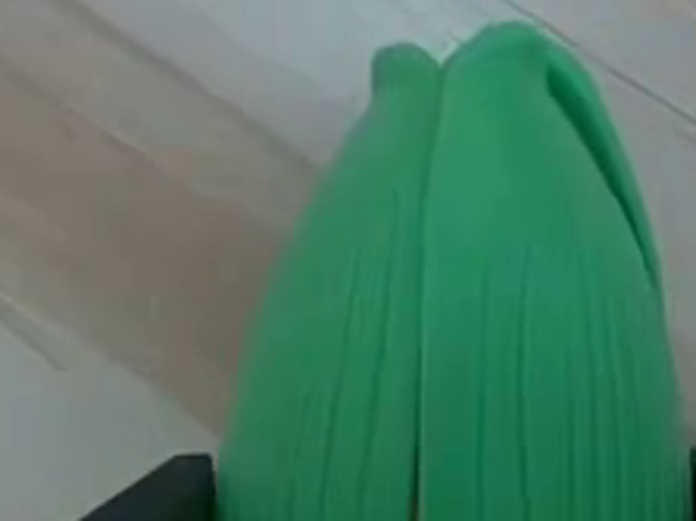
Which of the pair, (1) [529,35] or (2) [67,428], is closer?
(1) [529,35]

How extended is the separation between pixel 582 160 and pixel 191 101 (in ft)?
0.179

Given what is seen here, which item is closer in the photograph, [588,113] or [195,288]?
[588,113]

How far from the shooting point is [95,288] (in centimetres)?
13.1

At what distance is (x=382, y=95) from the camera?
102 mm

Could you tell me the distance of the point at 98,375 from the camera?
13.1 cm

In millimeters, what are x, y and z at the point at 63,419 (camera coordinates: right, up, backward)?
(-37, -21, -131)

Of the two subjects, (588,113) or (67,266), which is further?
(67,266)

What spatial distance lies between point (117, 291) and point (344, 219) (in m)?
0.049

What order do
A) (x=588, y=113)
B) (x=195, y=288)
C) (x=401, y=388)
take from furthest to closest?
(x=195, y=288), (x=588, y=113), (x=401, y=388)

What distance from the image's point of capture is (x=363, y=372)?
85 millimetres

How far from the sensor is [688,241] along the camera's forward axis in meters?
0.126

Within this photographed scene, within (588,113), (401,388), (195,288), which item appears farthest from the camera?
(195,288)

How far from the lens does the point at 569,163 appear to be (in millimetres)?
96

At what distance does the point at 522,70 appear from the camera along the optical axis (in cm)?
9.9

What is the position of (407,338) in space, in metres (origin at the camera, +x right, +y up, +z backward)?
(0.005, -0.007, -0.085)

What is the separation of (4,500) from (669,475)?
85 mm

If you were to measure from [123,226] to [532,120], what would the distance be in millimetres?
59

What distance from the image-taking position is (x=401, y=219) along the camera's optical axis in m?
0.089

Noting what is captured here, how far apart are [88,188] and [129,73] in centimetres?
1.6

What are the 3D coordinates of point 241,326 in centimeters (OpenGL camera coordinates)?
(-1.4, -0.8, -13.0)

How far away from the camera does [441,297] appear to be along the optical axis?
8.5cm
